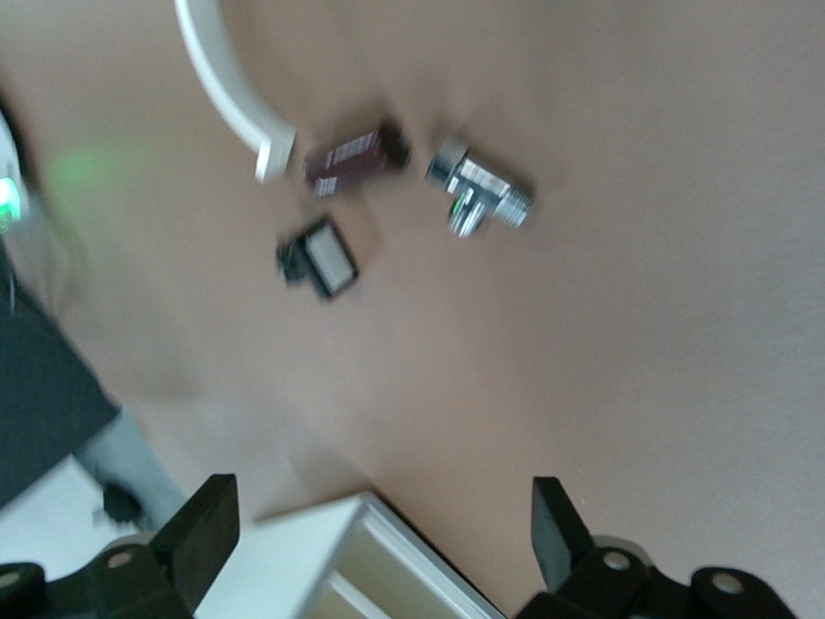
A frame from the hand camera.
Query: If the image were rotated 180 degrees, which side of the metal fitting near column 477, row 194 would the black switch near column 317, row 257 be on, right or left?
Result: right
Query: If a detector's box for the metal fitting near column 477, row 194 landed squarely on the black switch near column 317, row 257, is the box displaced to the right or left of where it belongs?
Result: left
